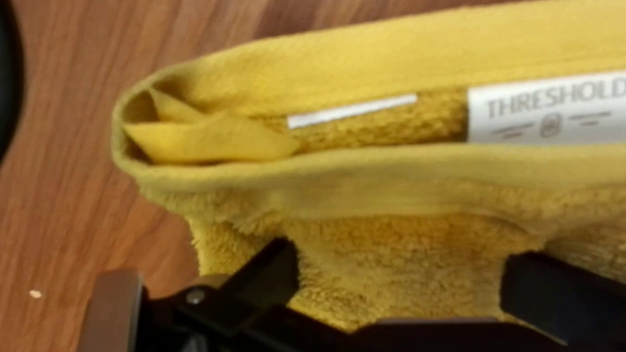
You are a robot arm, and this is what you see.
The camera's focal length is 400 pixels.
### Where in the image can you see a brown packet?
No brown packet in view.

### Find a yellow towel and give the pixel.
<398, 178>

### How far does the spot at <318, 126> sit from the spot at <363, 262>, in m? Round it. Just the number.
0.05

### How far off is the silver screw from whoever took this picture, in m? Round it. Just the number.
0.11

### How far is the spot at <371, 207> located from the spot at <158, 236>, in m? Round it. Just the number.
0.09

